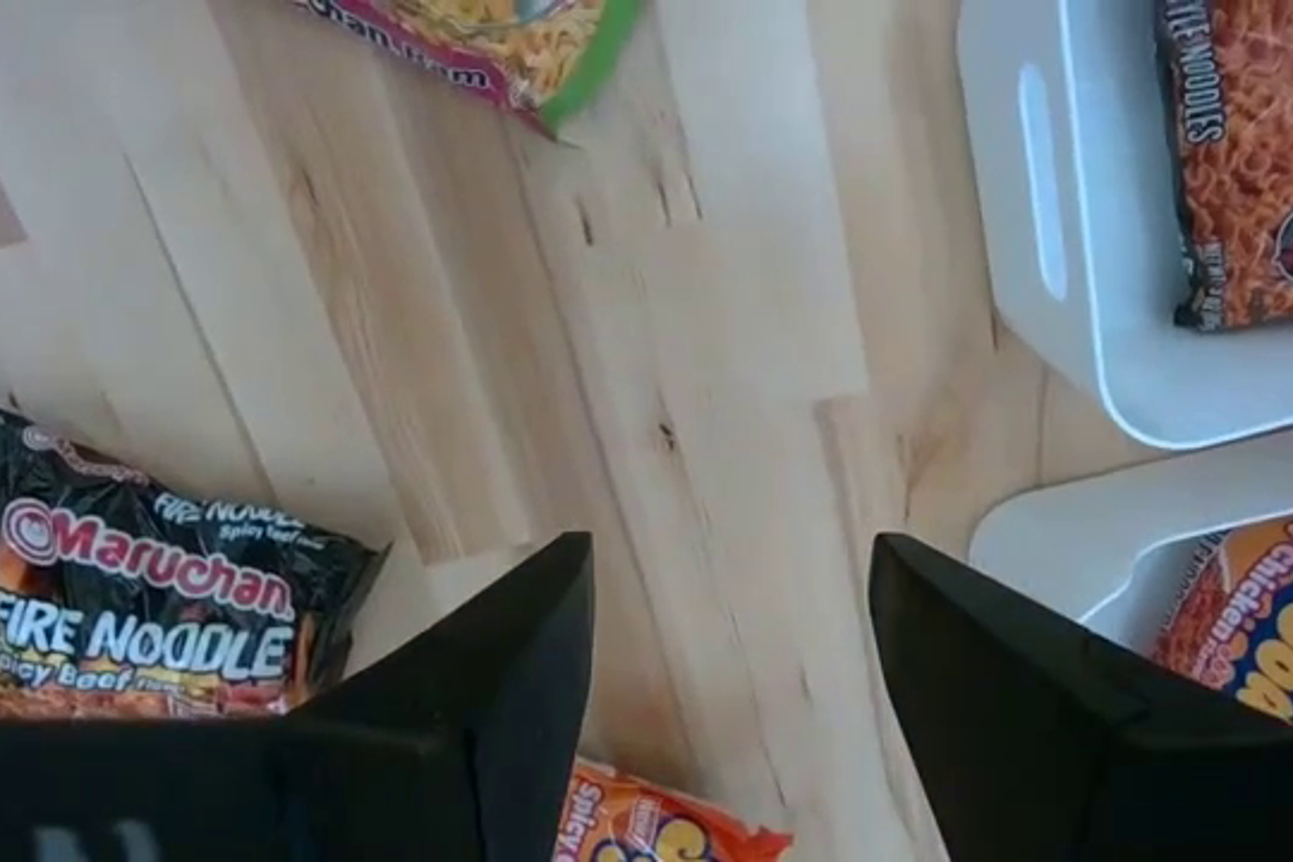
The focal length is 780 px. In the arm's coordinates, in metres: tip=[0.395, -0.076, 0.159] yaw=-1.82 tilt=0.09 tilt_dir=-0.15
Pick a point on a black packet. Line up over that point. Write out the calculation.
Black packet: at (152, 597)
Going straight down, the gripper lands at: (696, 361)
Error right in the picture ≈ -0.186 m
Error up in the picture ≈ -0.076 m
Picture right, in the arm's axes = (cos(yaw), sin(yaw)) = (cos(-1.82), sin(-1.82)) = (-0.247, -0.969)
Picture up, in the arm's axes = (-sin(yaw), cos(yaw)) = (0.969, -0.247)
Move = error right * picture right + error up * picture up = -0.186 * (-0.247, -0.969) + (-0.076) * (0.969, -0.247) = (-0.028, 0.199) m
Goal = tip + move = (0.395, -0.076) + (-0.028, 0.199) = (0.367, 0.123) m
Distance to move = sqrt((-0.028)^2 + 0.199^2) = 0.201 m
Already lined up (within 0.02 m)? 0.201 >= 0.02, so no
